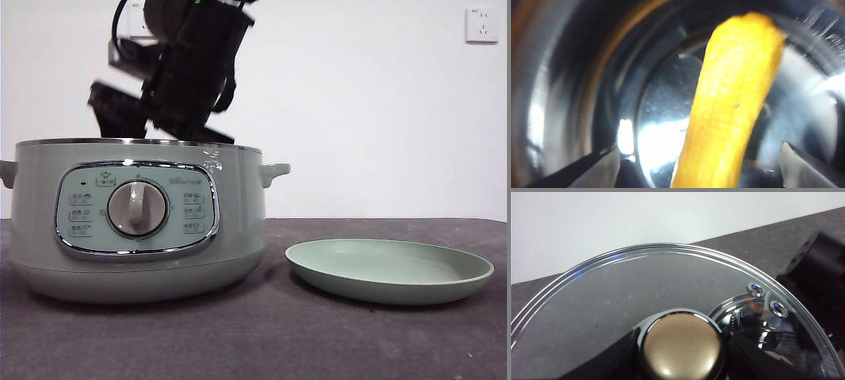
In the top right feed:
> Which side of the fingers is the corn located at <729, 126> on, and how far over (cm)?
1.4 to the right
